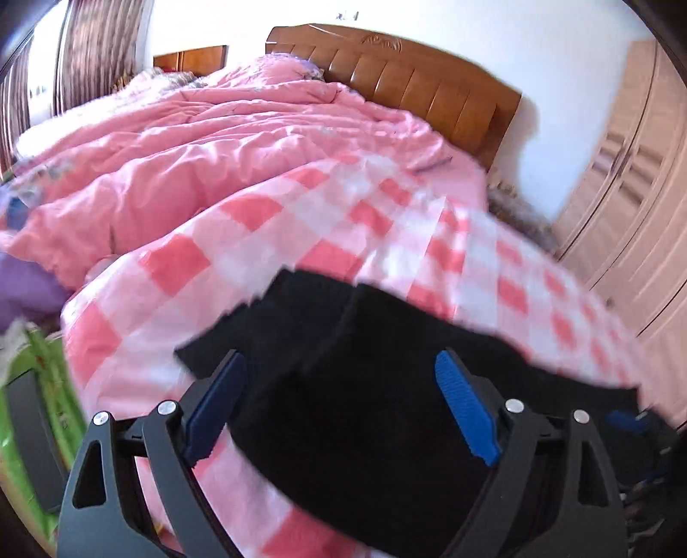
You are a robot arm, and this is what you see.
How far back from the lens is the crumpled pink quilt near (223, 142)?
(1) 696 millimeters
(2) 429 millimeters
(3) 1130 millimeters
2
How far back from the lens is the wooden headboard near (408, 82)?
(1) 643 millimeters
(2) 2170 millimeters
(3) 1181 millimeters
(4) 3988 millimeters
3
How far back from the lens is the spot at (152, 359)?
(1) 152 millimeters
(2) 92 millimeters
1
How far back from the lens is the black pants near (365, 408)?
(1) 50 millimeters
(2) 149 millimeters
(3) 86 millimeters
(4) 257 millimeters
2
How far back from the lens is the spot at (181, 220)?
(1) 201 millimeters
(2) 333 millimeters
2
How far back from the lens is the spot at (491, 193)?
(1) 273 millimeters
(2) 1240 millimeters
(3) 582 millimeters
2
